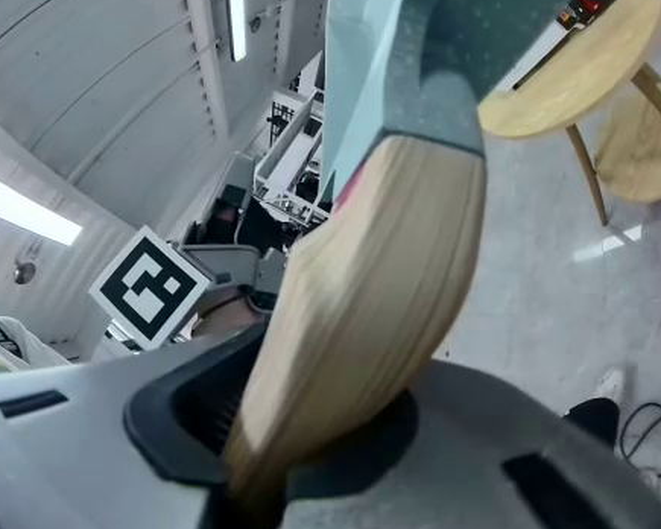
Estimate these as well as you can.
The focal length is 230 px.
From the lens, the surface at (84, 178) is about 1.23 m away.
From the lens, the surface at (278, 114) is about 4.05 m away.
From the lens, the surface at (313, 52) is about 4.56 m away.
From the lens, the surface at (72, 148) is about 0.95 m away.
